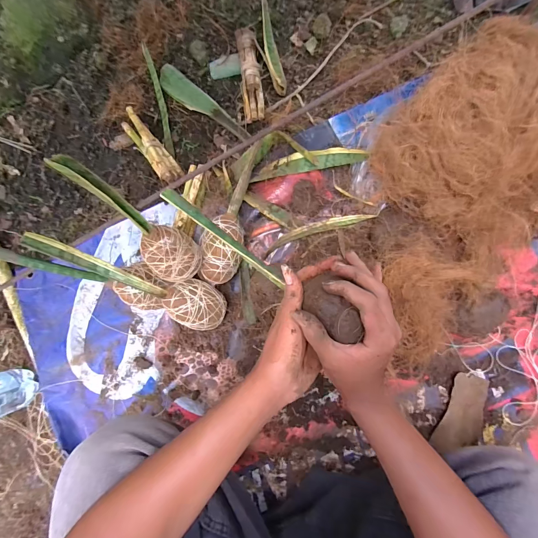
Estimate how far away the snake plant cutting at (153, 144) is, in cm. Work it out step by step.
Endpoints: (126, 107), (180, 177)
Real span ≈ 14.7 cm
Apparent span = √((180 − 126)² + (177 − 107)²) = 88 px
Focal length ≈ 310 px
Depth = focal length × real span ÷ apparent span = 310 × 14.7 ÷ 88 = 51.8 cm
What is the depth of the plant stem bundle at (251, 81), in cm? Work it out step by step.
Endpoints: (244, 27), (256, 121)
Real span ≈ 15.0 cm
Apparent span = √((256 − 244)² + (121 − 27)²) = 95 px
Depth = focal length × real span ÷ apparent span = 310 × 15.0 ÷ 95 = 48.9 cm
